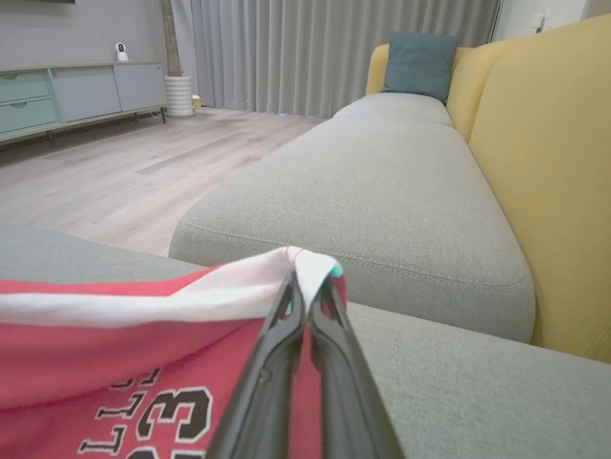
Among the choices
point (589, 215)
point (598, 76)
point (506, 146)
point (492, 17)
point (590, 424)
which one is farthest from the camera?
point (492, 17)

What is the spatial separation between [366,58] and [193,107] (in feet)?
5.979

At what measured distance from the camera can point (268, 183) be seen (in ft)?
1.893

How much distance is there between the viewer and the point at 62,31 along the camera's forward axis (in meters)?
2.243

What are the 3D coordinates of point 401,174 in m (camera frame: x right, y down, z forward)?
(0.187, -0.107, 0.626)

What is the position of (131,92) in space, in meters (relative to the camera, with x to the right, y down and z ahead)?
(-1.360, -1.070, 2.502)

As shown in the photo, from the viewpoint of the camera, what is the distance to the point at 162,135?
252.3 centimetres

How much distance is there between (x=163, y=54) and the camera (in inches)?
124.02

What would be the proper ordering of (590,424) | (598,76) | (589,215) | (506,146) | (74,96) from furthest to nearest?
1. (74,96)
2. (506,146)
3. (598,76)
4. (589,215)
5. (590,424)

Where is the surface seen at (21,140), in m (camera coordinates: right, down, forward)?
(-1.933, -0.608, 2.113)

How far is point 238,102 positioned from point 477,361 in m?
3.952

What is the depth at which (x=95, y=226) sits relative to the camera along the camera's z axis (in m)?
1.163

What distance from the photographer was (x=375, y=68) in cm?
243.5

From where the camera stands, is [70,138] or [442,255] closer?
[442,255]

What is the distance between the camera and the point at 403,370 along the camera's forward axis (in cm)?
21.2

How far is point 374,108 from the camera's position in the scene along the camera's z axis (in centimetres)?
152.3

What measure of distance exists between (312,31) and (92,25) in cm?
191.4

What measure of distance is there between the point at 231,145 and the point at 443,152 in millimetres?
1762

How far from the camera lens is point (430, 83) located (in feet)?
7.339

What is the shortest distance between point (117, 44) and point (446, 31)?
2848mm

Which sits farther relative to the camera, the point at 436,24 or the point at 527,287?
the point at 436,24

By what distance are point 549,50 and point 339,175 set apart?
1.669 ft

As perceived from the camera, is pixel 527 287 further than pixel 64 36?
No
